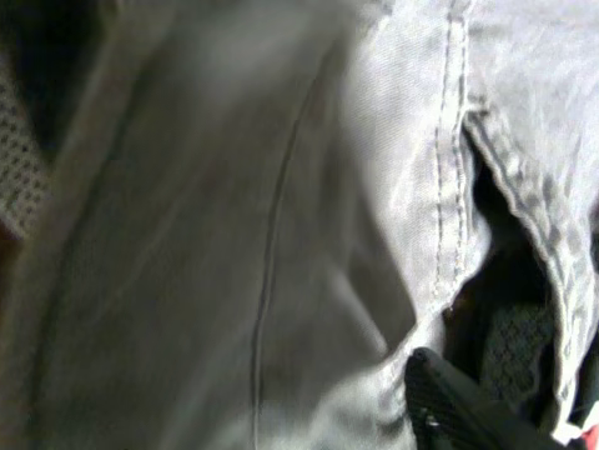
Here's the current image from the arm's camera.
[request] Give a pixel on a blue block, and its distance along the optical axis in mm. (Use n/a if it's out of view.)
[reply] n/a
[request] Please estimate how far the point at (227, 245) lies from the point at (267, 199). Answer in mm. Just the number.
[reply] 16
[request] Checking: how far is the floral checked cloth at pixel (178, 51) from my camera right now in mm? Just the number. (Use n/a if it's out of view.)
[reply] n/a
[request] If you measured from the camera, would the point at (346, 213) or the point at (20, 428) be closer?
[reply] point at (20, 428)
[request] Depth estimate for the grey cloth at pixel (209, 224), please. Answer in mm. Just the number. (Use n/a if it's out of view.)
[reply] 94
